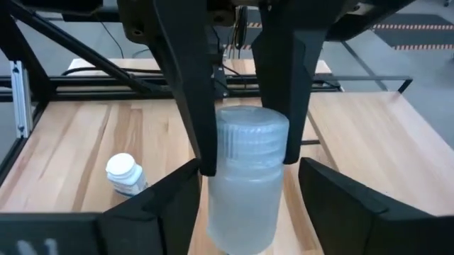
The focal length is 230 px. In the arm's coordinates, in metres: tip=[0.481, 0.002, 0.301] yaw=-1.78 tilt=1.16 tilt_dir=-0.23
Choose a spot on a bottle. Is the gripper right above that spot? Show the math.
Bottle: at (245, 186)
Going straight down, the gripper lands at: (252, 168)
Offset right in the image ≈ -0.006 m
Offset up in the image ≈ -0.016 m
Image right, in the arm's axes = (cos(yaw), sin(yaw)) = (cos(-1.78), sin(-1.78)) = (-0.208, -0.978)
Image up, in the arm's axes = (-sin(yaw), cos(yaw)) = (0.978, -0.208)
Move = offset right × image right + offset up × image up = -0.006 × (-0.208, -0.978) + (-0.016) × (0.978, -0.208) = (-0.014, 0.009) m
Target = tip + move = (0.481, 0.002) + (-0.014, 0.009) = (0.467, 0.011) m
Distance to move = √((-0.014)² + 0.009²) = 0.017 m
Lined up (within 0.02 m)? 0.017 < 0.02, so yes
